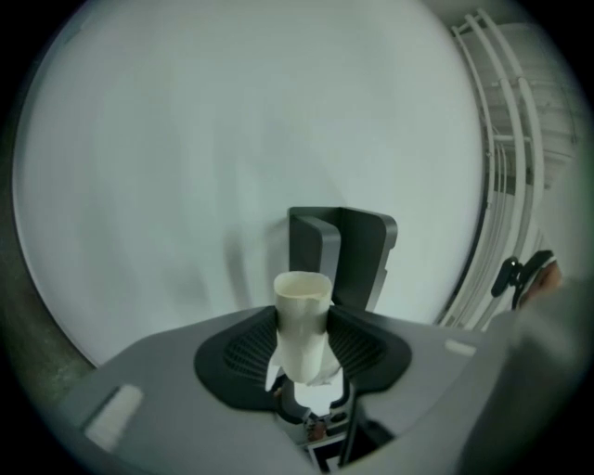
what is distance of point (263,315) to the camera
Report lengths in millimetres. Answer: 78 millimetres
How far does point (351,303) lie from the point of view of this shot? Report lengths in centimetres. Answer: 17.8 centimetres
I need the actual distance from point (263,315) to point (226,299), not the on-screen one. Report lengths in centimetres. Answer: 15.5 centimetres
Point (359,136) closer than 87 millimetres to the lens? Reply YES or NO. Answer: NO
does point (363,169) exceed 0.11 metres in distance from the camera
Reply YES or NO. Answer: YES
